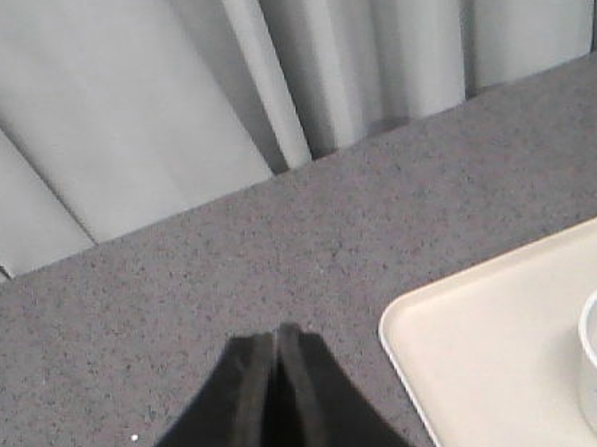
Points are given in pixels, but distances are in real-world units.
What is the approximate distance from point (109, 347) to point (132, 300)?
0.051 m

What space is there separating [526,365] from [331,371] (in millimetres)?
449

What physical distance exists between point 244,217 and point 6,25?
268 mm

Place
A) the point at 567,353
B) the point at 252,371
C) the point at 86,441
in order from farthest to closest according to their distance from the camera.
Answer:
the point at 86,441, the point at 567,353, the point at 252,371

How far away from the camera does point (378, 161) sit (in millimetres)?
698

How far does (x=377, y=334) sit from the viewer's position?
0.563m

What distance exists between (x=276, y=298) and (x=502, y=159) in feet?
0.806

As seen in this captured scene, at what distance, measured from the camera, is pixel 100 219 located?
69.8 centimetres

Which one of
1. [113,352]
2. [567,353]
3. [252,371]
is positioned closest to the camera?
[252,371]

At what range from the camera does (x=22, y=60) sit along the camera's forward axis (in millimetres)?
574

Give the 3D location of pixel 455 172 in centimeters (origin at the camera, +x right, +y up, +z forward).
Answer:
(14.5, 4.7, 66.4)

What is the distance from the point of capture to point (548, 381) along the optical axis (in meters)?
0.506

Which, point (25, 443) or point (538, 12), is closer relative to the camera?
point (25, 443)

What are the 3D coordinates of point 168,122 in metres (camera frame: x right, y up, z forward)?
(-0.116, 0.091, 0.633)

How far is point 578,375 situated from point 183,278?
0.338m

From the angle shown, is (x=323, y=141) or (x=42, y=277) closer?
(x=42, y=277)

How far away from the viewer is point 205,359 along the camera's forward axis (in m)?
0.584

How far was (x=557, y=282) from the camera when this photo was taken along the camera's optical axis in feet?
1.822

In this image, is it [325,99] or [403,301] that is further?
[325,99]

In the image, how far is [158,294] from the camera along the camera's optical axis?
64.3 centimetres

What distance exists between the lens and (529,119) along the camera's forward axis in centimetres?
68.9

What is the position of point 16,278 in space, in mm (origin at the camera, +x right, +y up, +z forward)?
(-279, -55, 698)

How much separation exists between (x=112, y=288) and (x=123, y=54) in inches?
8.67
